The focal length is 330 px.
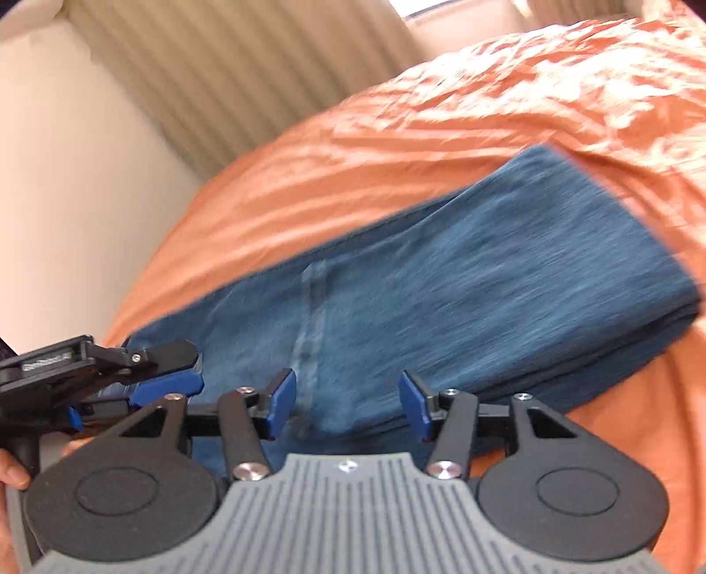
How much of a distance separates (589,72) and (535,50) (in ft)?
0.63

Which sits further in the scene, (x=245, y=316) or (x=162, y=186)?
(x=162, y=186)

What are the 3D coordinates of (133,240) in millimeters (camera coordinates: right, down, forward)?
(-1014, -258, 1282)

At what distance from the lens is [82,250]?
101.5 cm

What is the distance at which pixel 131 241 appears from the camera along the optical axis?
126.7 cm

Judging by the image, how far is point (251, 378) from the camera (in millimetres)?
260

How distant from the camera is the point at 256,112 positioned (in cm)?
147.6

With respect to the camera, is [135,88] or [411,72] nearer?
[411,72]

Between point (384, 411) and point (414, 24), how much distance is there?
1.69m

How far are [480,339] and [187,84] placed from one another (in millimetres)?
1918

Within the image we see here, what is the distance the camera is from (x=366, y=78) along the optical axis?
1306 mm

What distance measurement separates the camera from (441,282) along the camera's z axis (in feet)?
0.78

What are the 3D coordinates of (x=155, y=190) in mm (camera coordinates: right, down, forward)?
(-1037, -562, 1465)

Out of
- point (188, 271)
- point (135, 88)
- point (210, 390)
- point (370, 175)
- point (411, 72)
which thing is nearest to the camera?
point (210, 390)

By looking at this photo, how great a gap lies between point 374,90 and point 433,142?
0.55m

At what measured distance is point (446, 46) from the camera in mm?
1193

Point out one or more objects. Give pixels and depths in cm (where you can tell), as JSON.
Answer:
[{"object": "orange sheet", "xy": [485, 110], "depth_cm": 37.9}, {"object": "cream wall", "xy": [66, 176]}, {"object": "pants", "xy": [463, 286], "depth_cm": 22.4}]

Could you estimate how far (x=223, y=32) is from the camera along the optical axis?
1.14m
